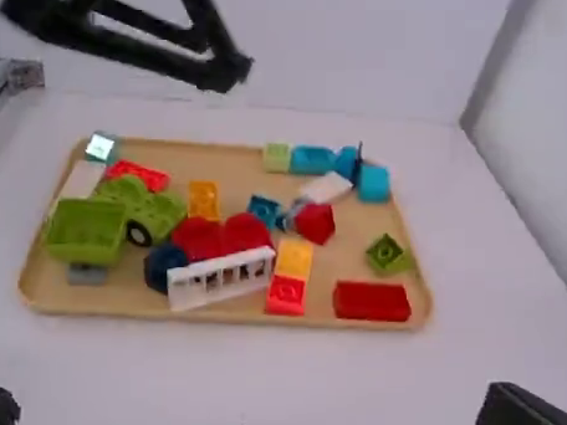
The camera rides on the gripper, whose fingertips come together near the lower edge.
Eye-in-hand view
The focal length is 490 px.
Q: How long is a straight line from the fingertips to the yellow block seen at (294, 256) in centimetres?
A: 37.2 cm
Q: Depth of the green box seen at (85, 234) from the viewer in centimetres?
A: 45.6 cm
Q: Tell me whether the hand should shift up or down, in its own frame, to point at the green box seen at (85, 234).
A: Down
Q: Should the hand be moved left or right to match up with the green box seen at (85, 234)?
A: Left
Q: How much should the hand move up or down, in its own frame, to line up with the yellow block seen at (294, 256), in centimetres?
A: Down: 14.9 cm
